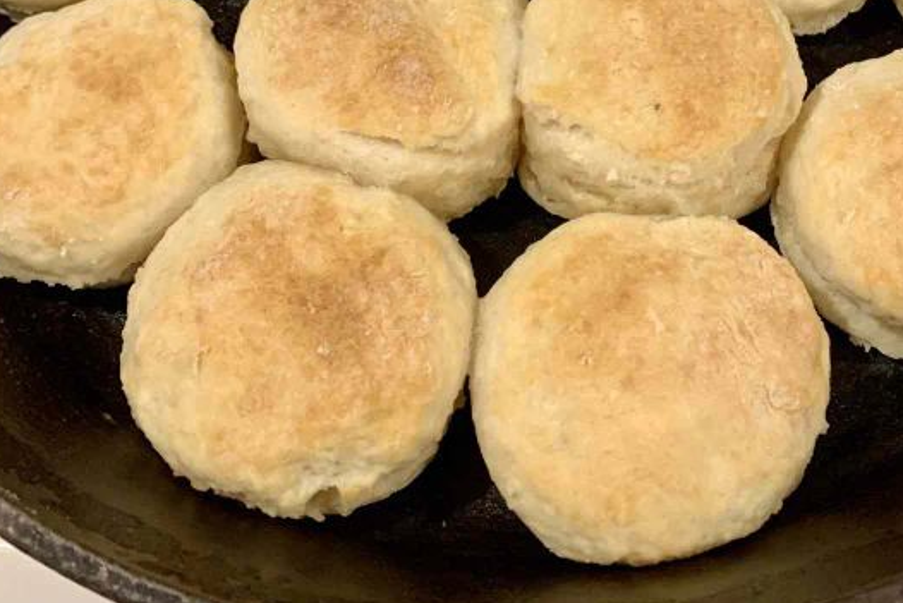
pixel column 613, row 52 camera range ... 39.1 centimetres
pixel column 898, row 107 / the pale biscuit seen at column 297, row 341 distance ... 11.9 centimetres
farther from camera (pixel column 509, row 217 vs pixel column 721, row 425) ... Pixel column 509, row 217
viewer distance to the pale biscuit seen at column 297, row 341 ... 36.3 centimetres
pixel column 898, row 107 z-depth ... 38.9 centimetres
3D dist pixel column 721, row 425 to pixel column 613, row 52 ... 7.4 centimetres
